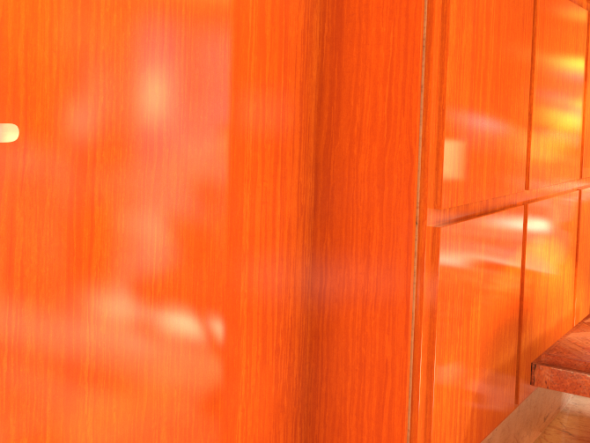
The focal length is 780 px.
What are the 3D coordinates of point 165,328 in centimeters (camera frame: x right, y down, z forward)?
(-29, 24, 182)

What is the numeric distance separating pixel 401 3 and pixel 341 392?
3.66ft

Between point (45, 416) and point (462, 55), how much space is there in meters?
1.41

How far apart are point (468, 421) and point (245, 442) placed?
2.50 ft

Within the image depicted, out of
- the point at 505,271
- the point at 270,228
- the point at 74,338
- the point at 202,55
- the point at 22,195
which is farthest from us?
the point at 505,271

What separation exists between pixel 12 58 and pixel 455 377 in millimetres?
1558

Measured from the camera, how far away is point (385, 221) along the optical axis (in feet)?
7.10

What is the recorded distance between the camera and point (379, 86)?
2131 mm

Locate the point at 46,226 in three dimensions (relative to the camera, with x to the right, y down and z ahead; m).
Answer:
(-0.47, 0.01, 1.52)

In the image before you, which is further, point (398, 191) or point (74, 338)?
point (398, 191)

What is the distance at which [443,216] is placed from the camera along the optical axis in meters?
2.22

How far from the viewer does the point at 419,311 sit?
2.17 meters

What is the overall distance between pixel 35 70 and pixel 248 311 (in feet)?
2.91

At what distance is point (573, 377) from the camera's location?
2.41m

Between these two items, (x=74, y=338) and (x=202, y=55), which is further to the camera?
(x=202, y=55)

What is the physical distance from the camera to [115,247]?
65.7 inches

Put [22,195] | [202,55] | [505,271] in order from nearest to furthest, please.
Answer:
[22,195]
[202,55]
[505,271]

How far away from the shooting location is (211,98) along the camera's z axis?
1.87 metres

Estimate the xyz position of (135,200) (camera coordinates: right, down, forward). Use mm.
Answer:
(-341, -47, 1699)

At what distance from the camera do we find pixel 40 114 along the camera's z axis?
4.84ft

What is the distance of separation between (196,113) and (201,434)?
785mm

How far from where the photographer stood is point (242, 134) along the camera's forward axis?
1979 millimetres

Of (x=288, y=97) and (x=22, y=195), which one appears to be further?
(x=288, y=97)
